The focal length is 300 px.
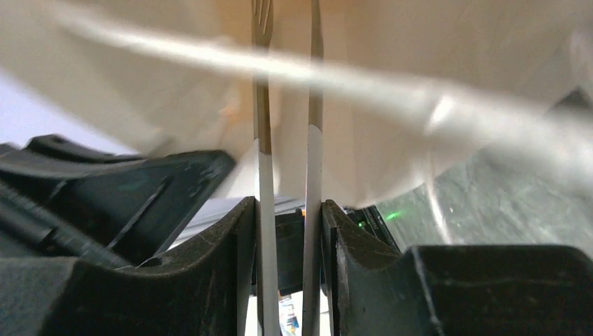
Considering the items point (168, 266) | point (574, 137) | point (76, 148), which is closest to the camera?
point (168, 266)

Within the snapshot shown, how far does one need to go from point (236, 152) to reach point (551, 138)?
15.4cm

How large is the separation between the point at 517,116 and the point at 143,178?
0.19 meters

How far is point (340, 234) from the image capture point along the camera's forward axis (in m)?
0.10

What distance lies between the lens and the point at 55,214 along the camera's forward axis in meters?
0.15

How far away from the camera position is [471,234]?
0.19 meters

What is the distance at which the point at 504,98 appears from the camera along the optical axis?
143 millimetres

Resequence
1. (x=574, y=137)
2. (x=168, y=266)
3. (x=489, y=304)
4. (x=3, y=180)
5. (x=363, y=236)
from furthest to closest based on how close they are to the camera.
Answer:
1. (x=3, y=180)
2. (x=574, y=137)
3. (x=363, y=236)
4. (x=168, y=266)
5. (x=489, y=304)

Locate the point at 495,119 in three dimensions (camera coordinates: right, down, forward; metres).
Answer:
(0.097, -0.024, 0.151)

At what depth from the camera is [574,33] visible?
0.11 meters

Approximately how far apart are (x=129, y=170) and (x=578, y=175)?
0.21 meters

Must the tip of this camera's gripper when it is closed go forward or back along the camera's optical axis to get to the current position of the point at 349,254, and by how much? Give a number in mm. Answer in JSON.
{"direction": "back", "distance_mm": 73}

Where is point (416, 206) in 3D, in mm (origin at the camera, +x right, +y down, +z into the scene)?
(98, 34, 259)

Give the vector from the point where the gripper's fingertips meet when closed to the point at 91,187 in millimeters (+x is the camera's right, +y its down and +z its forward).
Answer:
(-109, -7, 16)

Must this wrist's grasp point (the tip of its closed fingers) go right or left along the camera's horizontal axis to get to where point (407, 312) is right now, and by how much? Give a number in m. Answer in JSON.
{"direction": "right", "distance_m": 0.019}

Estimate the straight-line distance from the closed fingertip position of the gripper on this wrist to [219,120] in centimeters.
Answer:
6.9

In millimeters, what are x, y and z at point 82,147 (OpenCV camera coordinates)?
(-141, -12, 194)

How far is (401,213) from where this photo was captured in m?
0.29

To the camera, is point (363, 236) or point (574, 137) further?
point (574, 137)

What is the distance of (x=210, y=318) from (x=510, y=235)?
0.523 feet

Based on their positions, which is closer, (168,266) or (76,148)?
(168,266)

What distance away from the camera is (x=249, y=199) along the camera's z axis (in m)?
0.14

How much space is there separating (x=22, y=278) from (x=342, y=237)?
0.238 ft

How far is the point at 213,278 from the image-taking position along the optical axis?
7.7 centimetres

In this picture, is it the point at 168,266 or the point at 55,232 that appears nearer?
the point at 168,266

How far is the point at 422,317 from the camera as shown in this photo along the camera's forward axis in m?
0.03

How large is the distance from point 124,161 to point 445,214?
0.700ft
